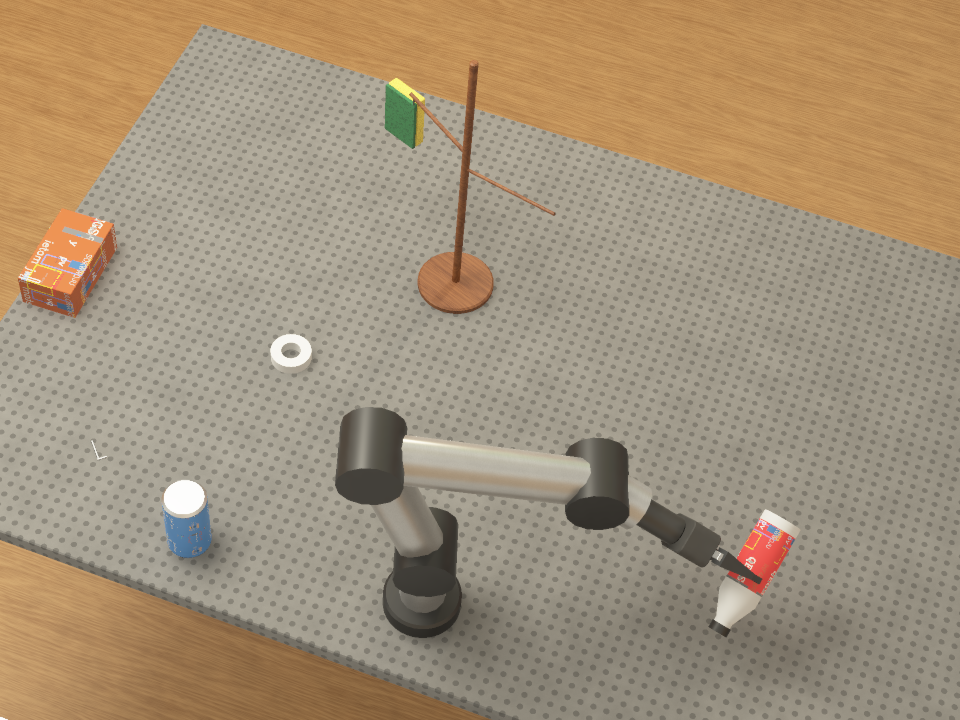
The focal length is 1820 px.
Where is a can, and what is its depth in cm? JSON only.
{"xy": [186, 518], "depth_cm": 263.5}
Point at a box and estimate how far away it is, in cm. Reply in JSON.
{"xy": [68, 263], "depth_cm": 296.8}
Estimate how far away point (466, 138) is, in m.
2.778
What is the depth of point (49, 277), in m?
2.948
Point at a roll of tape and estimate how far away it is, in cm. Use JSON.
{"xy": [291, 345], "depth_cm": 296.3}
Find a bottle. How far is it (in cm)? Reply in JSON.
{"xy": [760, 563], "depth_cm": 258.4}
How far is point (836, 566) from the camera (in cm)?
279.3
